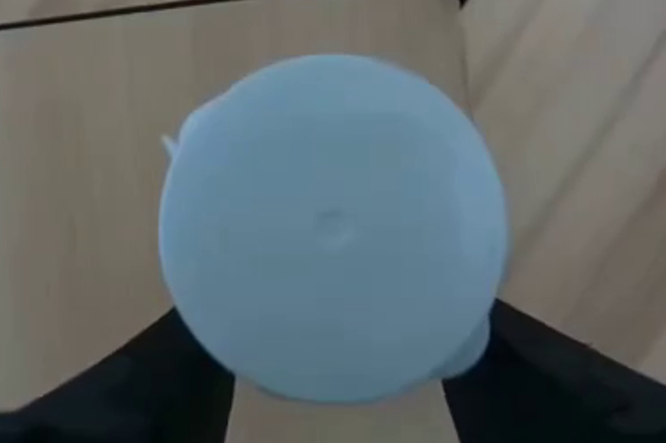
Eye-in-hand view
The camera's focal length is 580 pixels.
To pick up the white cap at <335, 225>, how wide is it across in centimetres? Spell it out.
four centimetres
Camera-to-white cap at <335, 225> range in centimetres? Spell it out.
seven centimetres
